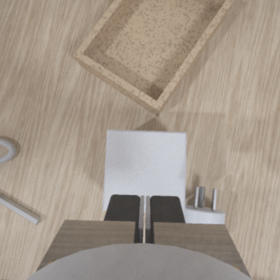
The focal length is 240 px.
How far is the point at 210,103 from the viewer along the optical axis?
20.1 centimetres

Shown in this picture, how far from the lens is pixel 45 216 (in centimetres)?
19.5

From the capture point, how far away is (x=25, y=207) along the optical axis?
197 millimetres

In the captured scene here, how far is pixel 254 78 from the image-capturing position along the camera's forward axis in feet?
0.664

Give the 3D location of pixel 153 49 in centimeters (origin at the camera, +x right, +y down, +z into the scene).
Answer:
(1.2, -7.7, 20.7)

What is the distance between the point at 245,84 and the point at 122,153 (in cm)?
12.5

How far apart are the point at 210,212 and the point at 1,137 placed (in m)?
0.175

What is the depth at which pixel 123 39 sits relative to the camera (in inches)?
8.23

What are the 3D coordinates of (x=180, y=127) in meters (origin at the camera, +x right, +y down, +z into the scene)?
(0.033, -0.010, 0.200)

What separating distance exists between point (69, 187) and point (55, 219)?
0.027 m

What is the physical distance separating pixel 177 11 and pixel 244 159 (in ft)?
0.451

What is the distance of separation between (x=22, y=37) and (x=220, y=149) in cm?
19.6

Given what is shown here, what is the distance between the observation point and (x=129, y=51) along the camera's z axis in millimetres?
207

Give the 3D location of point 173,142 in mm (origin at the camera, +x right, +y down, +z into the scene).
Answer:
(20, 1, 149)

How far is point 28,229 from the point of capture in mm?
195

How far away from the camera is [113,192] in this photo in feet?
0.481

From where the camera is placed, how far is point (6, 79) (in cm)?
21.2
